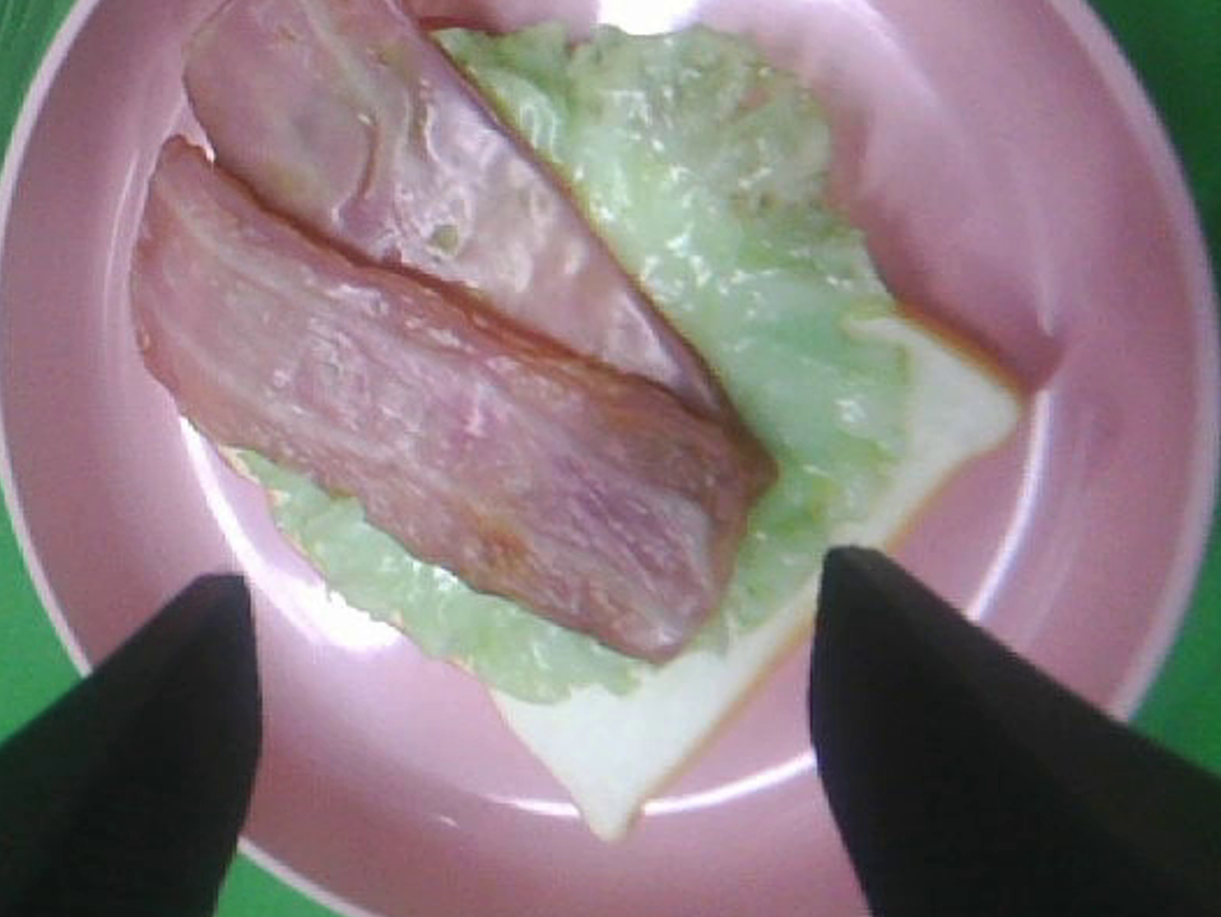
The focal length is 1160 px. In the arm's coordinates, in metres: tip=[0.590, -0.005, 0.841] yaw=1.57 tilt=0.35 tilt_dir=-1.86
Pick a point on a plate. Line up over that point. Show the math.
Plate: pixel (1008, 175)
Where the gripper would land: (652, 433)
Gap right in the picture ≈ 0.049 m
Gap up in the picture ≈ 0.040 m
Picture right, in the arm's axes = (cos(yaw), sin(yaw)) = (cos(1.57), sin(1.57)) = (0.001, 1.000)
Picture up, in the arm's axes = (-sin(yaw), cos(yaw)) = (-1.000, 0.001)
Move = gap right · picture right + gap up · picture up = 0.049 · (0.001, 1.000) + 0.040 · (-1.000, 0.001) = (-0.040, 0.049) m
Target = tip + move = (0.590, -0.005) + (-0.040, 0.049) = (0.550, 0.044) m
Distance to move = √((-0.040)² + 0.049²) = 0.063 m
Lined up before moving (within 0.02 m)? 0.063 ≥ 0.02, so no
